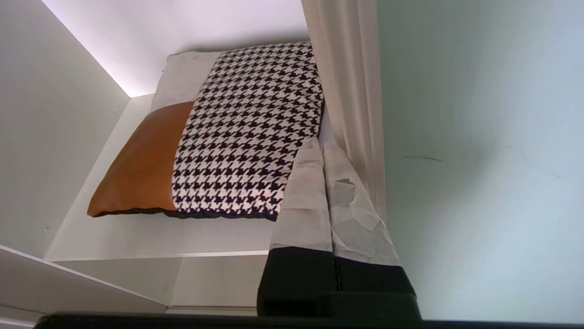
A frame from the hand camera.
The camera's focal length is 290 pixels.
depth of the spot at pixel (7, 187)
In inches, please. Leave out the unit.

21.6

How far is the spot at pixel (7, 187) to the cushion located at (228, 132)? In inches, please. Leave out the unit.

17.6

Does the spot at pixel (258, 94) or the spot at pixel (239, 274) sit farther from the camera?

spot at pixel (239, 274)

